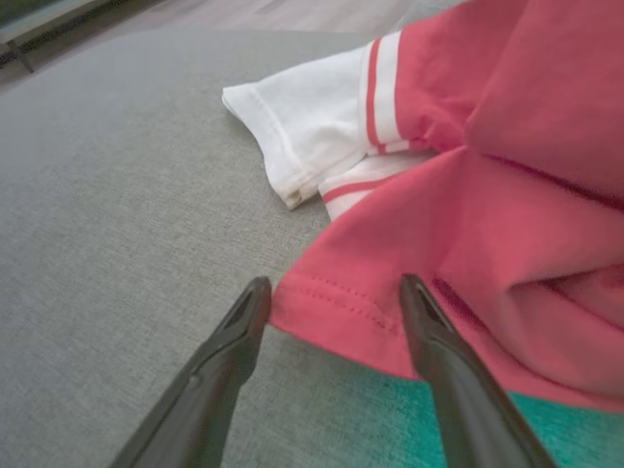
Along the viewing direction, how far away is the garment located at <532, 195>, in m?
approximately 0.081 m

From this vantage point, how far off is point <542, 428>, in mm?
approximately 82 mm

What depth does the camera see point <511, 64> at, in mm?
approximately 74 mm

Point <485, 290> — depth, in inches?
approximately 3.4 in

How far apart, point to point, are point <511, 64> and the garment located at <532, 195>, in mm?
approximately 32 mm

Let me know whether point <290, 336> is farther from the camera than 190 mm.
no

